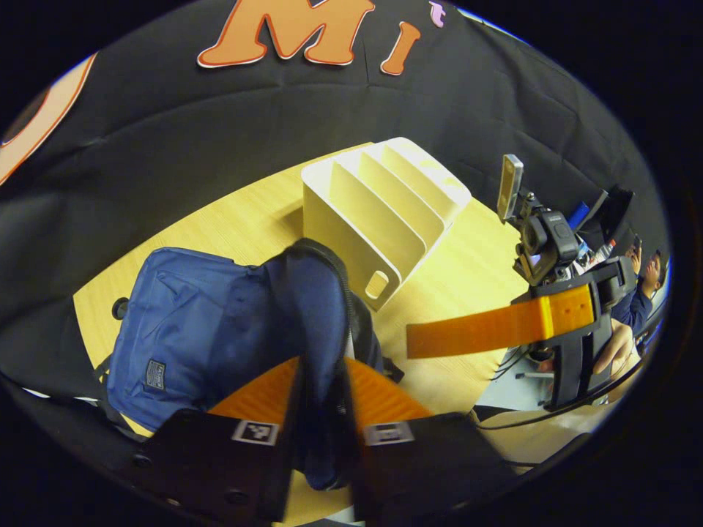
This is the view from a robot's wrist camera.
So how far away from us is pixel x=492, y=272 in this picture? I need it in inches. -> Approx. 21.1 inches.
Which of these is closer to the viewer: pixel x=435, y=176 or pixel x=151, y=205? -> Pixel x=151, y=205.
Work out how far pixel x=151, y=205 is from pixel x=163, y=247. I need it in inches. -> Approx. 6.1 inches.
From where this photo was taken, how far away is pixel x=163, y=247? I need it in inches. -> Approx. 11.1 inches.
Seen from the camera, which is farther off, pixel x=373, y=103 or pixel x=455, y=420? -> Pixel x=373, y=103.
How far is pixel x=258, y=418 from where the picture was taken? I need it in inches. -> Approx. 2.5 inches.
